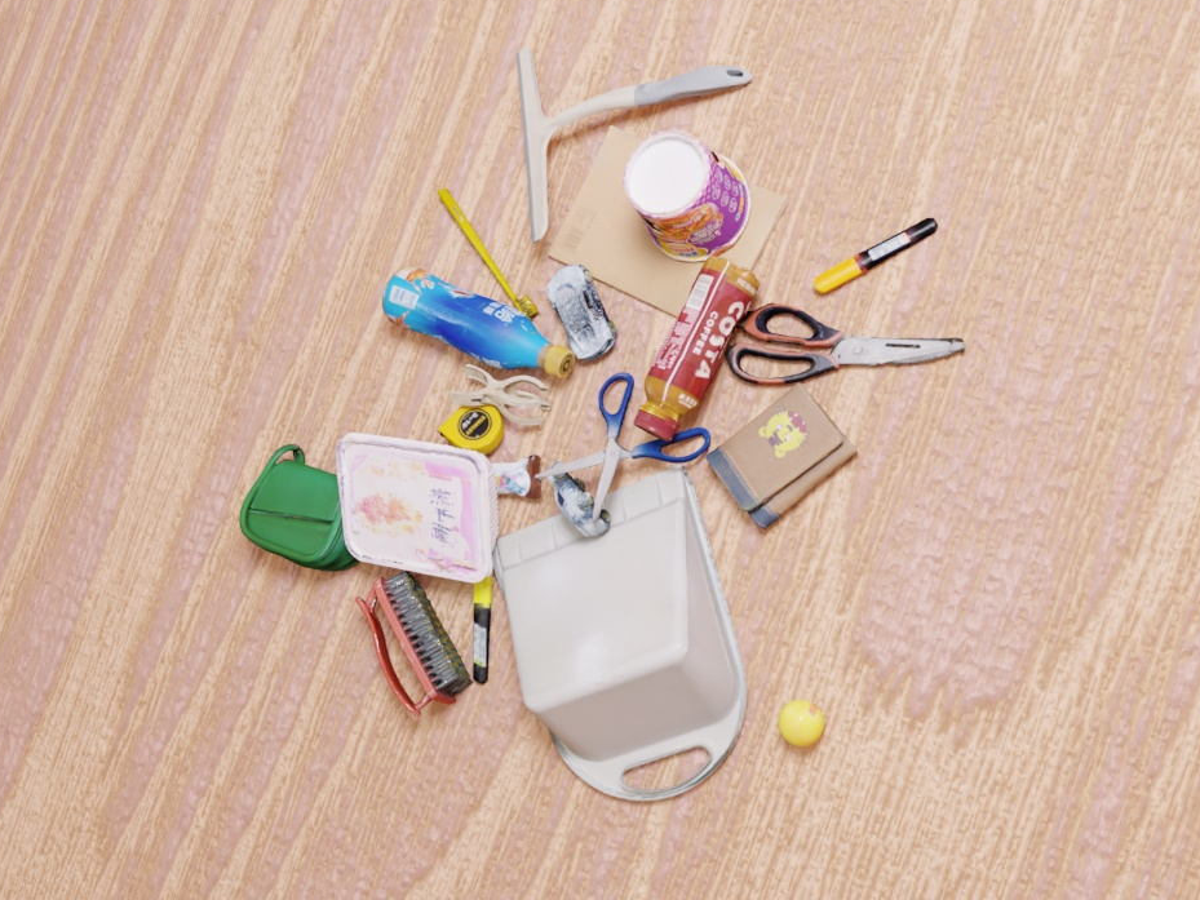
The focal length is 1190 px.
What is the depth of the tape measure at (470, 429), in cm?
121.2
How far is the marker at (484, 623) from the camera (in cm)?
118.5
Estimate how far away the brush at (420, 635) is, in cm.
118.4
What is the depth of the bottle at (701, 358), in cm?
110.8
